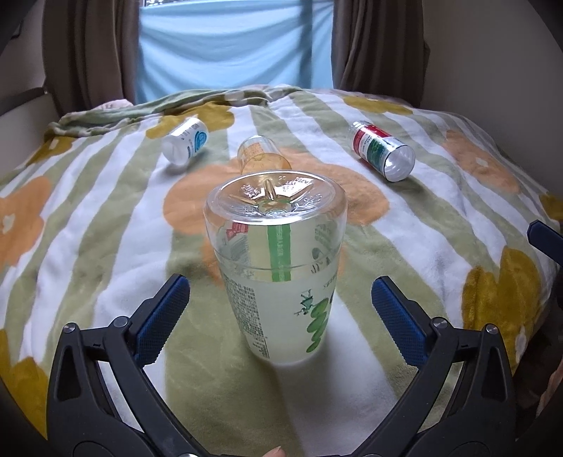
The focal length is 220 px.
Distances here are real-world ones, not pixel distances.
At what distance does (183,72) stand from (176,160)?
0.907m

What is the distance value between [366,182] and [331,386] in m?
0.260

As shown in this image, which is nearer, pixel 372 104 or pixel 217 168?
pixel 217 168

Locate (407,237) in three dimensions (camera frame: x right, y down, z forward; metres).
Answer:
(0.136, 0.020, 0.205)

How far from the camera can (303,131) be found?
17.49 inches

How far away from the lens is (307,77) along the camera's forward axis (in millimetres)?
1072

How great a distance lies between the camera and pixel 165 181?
30.0cm

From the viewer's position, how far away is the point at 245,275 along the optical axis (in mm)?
83

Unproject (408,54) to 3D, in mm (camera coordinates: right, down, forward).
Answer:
(775, -999, 861)

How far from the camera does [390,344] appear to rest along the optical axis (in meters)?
0.124

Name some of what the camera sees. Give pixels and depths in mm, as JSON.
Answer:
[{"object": "blue label", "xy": [200, 140], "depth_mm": 354}]

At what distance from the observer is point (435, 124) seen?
1.572 ft

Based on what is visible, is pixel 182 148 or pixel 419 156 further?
pixel 419 156

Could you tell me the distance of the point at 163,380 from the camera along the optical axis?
3.87 inches

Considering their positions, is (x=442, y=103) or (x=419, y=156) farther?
(x=442, y=103)

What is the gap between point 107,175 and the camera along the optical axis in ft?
1.033

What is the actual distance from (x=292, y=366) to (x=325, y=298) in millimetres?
64

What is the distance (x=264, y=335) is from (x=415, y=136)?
552mm
